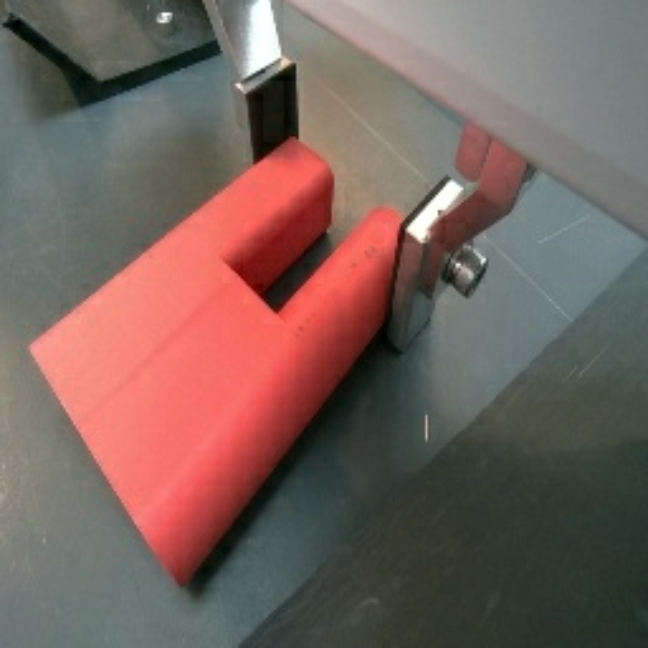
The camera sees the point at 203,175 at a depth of 17.6 cm.
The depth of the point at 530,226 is 16.3 cm.
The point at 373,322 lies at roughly 12.8 cm from the camera.
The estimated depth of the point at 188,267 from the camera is 12.1 cm.
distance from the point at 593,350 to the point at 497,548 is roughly 6.2 cm
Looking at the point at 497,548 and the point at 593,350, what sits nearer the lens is the point at 497,548.
